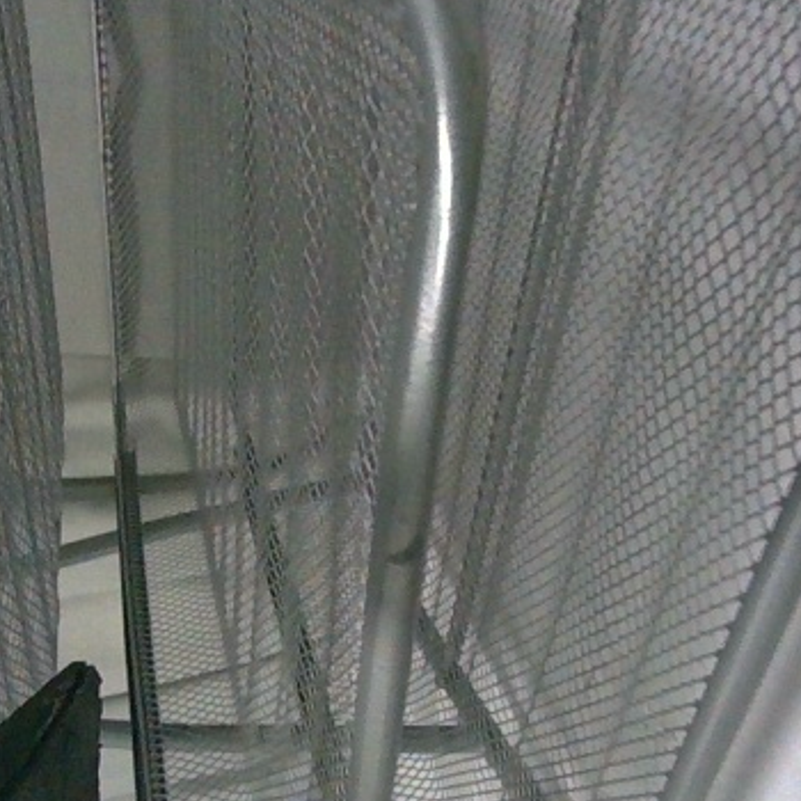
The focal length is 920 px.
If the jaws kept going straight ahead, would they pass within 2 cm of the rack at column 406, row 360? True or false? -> False
